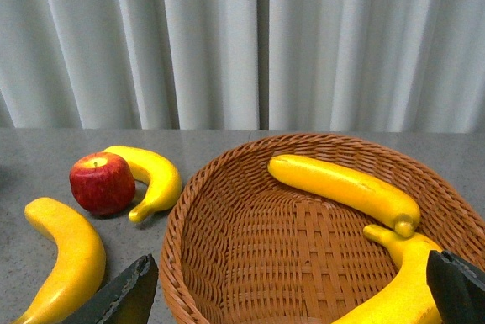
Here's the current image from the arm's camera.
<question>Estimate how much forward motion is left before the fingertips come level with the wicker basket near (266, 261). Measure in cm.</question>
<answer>15.7 cm</answer>
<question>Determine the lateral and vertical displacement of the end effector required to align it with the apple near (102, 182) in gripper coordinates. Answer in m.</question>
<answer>0.175 m to the left, 0.108 m down</answer>
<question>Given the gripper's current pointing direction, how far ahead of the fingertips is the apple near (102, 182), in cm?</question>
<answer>23.9 cm</answer>
